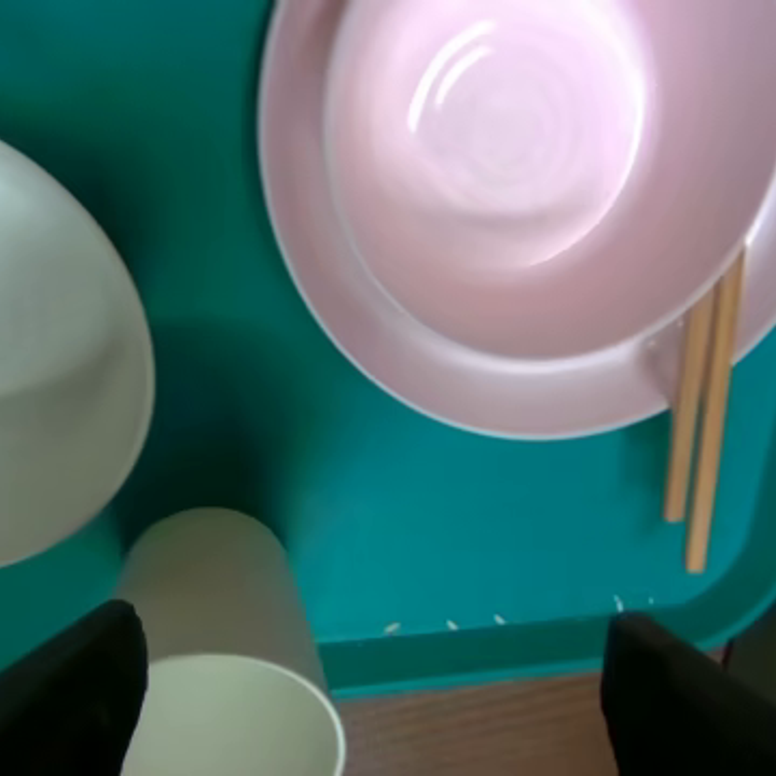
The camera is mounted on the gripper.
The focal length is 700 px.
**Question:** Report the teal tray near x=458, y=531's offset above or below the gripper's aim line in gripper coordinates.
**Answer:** down: 9.4 centimeters

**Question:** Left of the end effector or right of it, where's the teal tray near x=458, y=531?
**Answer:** right

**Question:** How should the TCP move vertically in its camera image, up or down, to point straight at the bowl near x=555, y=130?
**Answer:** up

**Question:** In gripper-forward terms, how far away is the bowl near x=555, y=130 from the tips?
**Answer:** 15.8 centimeters

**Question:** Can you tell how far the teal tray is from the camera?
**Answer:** 26.7 centimeters

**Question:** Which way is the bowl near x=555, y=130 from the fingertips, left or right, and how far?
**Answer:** right: 5.5 centimeters

